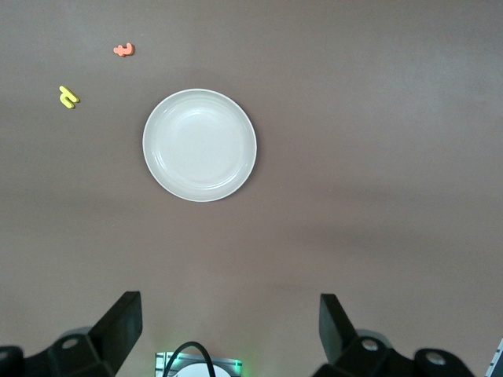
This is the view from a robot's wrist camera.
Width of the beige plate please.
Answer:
0.202 m
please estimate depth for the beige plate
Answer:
0.549 m
